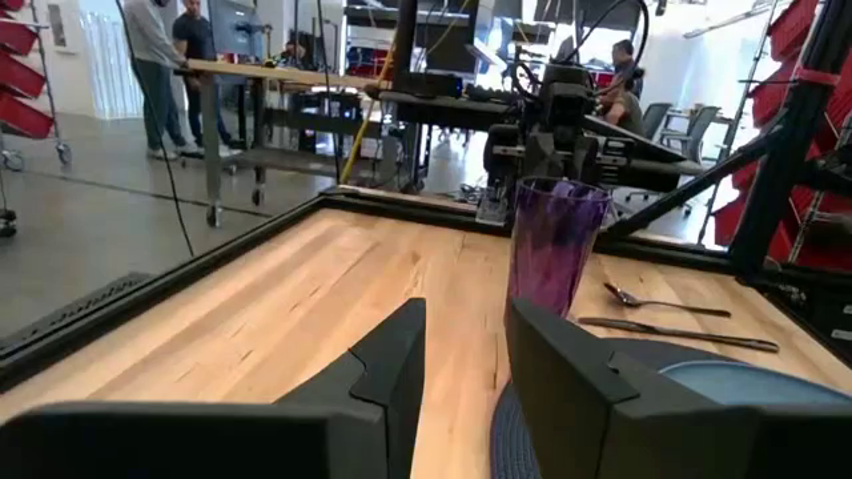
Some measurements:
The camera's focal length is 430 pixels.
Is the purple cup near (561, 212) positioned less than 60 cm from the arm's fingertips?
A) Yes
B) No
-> A) Yes
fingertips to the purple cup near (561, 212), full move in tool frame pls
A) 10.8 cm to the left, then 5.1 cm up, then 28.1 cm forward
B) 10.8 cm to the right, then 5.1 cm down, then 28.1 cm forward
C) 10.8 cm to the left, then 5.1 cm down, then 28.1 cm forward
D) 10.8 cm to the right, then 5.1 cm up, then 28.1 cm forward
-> B) 10.8 cm to the right, then 5.1 cm down, then 28.1 cm forward
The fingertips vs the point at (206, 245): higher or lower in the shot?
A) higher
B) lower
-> B) lower
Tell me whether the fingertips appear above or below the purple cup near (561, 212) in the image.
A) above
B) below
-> B) below
